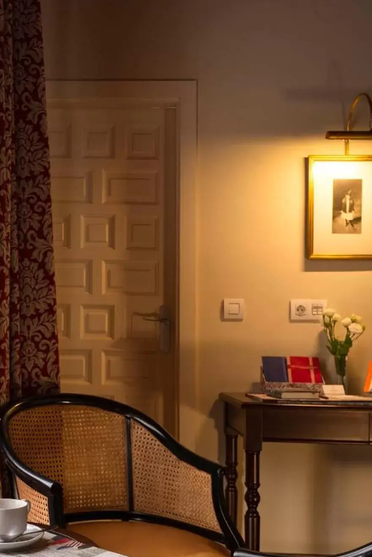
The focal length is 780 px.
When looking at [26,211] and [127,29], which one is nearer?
[26,211]

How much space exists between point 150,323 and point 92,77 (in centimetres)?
121

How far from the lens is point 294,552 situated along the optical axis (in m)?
3.71

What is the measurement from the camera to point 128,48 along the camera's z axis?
3862 mm

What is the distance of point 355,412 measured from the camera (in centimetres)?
321

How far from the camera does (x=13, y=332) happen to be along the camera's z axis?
2.84 meters

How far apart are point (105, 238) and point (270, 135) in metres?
0.94

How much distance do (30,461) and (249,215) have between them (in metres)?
1.76

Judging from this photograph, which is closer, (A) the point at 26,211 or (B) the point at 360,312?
(A) the point at 26,211

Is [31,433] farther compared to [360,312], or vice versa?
[360,312]

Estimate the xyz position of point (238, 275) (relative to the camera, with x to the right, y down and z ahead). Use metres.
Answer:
(0.25, -0.01, 3.83)

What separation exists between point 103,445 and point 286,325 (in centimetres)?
137

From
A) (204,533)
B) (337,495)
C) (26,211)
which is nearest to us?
(204,533)

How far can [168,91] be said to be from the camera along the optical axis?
12.7 ft

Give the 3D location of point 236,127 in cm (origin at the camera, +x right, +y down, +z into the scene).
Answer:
(24, -72, 388)

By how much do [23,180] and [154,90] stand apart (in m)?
1.09

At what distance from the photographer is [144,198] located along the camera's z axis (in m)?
3.85

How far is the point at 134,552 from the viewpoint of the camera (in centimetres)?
221

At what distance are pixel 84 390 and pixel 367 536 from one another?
5.16ft

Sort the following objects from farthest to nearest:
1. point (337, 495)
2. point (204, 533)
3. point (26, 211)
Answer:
point (337, 495) > point (26, 211) > point (204, 533)

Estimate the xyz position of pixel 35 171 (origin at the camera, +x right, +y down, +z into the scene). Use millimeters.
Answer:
(-581, -410, 3031)

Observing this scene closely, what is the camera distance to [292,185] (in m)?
3.88

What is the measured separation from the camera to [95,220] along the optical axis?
383 cm
